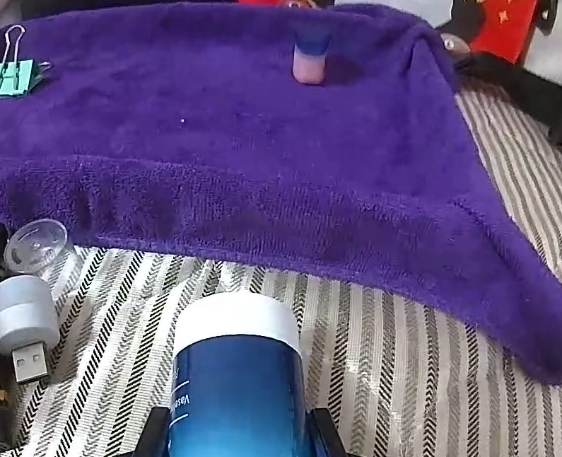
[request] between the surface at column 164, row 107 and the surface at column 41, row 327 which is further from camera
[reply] the surface at column 164, row 107
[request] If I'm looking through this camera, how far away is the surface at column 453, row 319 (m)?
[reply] 0.148 metres
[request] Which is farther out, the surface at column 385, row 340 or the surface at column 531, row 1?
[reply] the surface at column 531, row 1
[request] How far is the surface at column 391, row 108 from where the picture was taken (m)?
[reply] 0.246 metres
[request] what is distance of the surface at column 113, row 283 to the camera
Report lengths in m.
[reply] 0.152 metres
